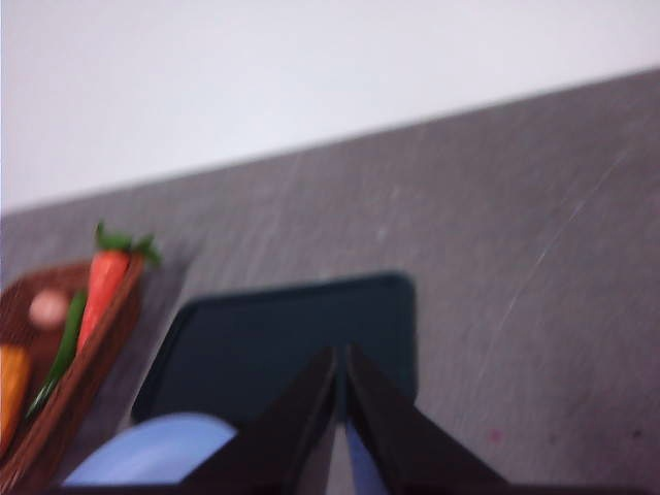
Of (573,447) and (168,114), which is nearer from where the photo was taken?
(573,447)

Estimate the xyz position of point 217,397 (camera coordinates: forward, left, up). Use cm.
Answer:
(42.7, 11.1, -13.9)

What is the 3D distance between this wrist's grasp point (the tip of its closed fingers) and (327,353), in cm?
1.3

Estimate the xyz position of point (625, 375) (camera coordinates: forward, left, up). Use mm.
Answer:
(335, -206, -93)

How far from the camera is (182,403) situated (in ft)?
1.425

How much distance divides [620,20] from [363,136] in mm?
371

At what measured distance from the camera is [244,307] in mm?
505

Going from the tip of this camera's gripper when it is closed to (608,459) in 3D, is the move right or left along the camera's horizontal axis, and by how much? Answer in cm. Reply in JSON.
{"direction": "right", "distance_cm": 17.2}

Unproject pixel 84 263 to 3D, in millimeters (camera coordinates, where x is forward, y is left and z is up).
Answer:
(563, 306, -21)

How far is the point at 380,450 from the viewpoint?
7.3cm

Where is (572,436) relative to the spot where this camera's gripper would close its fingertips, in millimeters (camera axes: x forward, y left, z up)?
(192, -157, -99)

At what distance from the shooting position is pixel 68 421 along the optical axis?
1.399ft

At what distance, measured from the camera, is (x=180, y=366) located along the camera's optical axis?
468 millimetres

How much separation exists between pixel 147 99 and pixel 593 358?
2.379 ft

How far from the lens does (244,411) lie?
40.6 centimetres

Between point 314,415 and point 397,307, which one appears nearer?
point 314,415

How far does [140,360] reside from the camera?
1.632 feet

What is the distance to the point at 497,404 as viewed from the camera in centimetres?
34.7

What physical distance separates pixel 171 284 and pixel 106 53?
399 millimetres

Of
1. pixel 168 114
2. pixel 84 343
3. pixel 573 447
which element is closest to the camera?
pixel 573 447

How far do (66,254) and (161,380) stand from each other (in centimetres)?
38.7

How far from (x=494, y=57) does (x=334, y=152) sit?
0.864ft

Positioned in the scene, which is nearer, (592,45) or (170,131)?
(592,45)

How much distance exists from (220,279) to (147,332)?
98 mm

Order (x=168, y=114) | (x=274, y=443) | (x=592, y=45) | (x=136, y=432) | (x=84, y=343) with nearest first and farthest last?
(x=274, y=443), (x=136, y=432), (x=84, y=343), (x=592, y=45), (x=168, y=114)

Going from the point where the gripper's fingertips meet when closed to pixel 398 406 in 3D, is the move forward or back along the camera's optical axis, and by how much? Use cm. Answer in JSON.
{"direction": "back", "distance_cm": 3.7}

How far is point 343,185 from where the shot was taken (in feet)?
2.118
